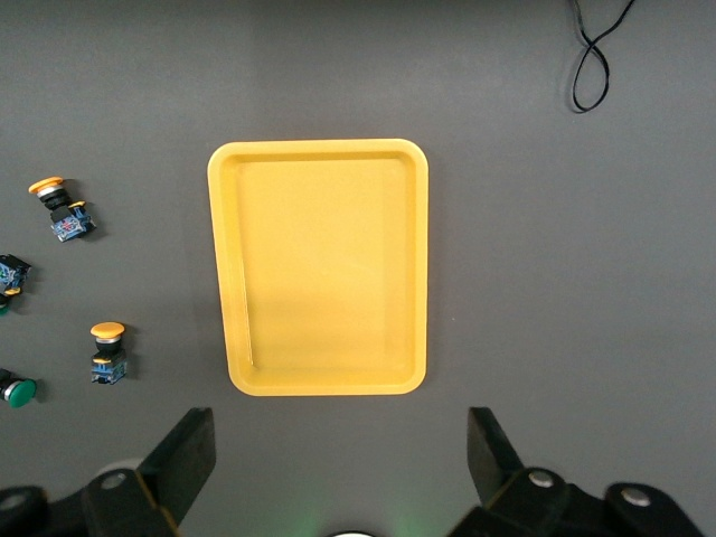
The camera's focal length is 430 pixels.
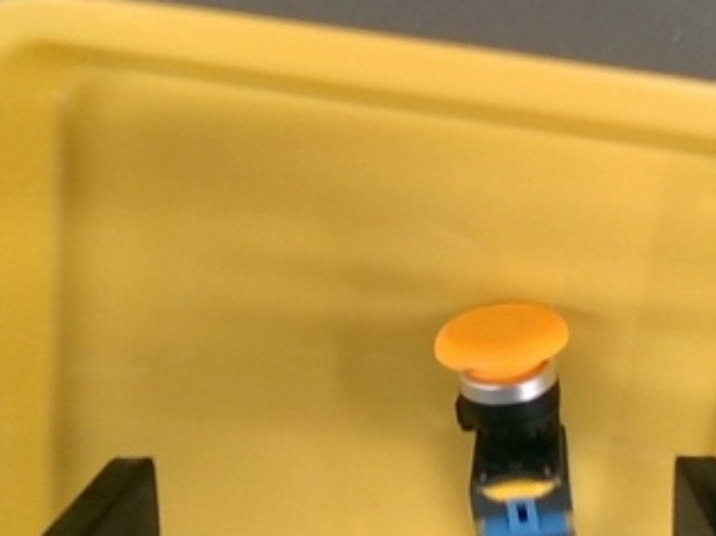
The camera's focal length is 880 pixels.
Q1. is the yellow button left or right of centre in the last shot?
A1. right

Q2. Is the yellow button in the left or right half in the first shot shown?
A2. left

